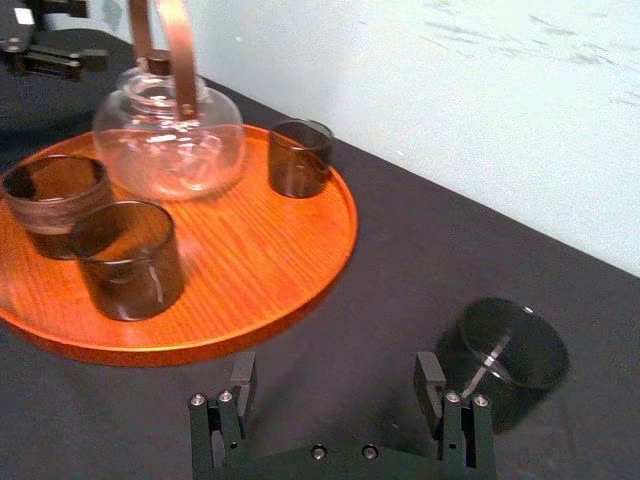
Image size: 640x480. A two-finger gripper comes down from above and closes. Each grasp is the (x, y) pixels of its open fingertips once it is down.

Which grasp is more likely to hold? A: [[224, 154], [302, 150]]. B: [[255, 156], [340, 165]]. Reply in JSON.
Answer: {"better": "B", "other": "finger_hits_object"}

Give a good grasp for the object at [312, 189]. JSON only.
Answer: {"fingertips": [[257, 154], [340, 162]]}

